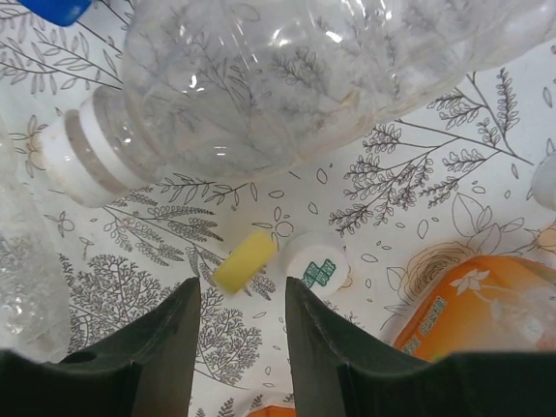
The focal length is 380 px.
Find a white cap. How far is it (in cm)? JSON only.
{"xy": [314, 258], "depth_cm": 17.7}
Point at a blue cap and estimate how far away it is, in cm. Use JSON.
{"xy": [60, 16], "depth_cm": 10.1}
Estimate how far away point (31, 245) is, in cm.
14.5
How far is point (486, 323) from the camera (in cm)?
14.9
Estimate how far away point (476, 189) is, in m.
0.167
